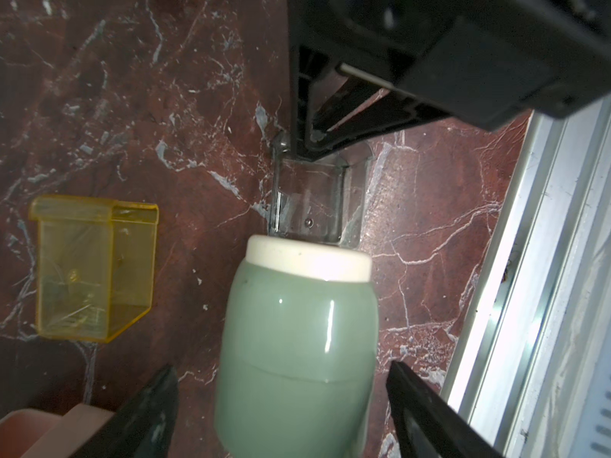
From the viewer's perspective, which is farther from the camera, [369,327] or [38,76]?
[38,76]

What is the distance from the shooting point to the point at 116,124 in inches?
5.66

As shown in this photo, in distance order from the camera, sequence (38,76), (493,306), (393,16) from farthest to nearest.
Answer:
(493,306)
(38,76)
(393,16)

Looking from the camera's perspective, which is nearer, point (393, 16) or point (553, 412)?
point (393, 16)

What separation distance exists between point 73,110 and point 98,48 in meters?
0.038

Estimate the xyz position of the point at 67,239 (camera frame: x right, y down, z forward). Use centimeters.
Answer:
(-10.0, 0.4, 9.9)

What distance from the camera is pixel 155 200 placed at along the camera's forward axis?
0.147 metres

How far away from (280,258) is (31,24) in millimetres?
203

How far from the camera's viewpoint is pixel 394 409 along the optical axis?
94mm

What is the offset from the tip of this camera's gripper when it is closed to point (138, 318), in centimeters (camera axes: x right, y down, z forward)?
(-8.2, -0.5, 3.7)

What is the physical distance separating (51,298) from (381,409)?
18.8cm

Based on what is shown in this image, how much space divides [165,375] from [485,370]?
0.645ft

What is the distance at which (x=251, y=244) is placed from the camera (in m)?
0.090

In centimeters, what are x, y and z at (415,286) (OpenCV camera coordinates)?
(7.1, 3.5, 17.5)

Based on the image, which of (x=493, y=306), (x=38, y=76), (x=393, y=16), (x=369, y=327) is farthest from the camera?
(x=493, y=306)

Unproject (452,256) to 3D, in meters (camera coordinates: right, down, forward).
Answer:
(0.096, 0.017, 0.179)

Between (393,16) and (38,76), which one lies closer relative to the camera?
(393,16)

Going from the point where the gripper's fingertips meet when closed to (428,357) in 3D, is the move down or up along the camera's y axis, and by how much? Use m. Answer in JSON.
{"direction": "down", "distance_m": 0.029}

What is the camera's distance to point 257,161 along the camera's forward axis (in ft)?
0.518

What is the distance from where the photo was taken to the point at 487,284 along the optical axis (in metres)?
0.183

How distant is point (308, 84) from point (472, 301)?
0.170 meters

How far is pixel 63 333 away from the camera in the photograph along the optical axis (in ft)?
0.333

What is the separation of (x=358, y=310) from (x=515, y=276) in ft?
0.525

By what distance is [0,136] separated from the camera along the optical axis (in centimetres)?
13.3

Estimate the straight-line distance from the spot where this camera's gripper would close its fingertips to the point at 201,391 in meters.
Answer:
0.088

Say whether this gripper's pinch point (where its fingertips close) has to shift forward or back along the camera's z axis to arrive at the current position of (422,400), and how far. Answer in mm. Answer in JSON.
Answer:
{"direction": "back", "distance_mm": 18}

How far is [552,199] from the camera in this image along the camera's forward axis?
0.626 feet
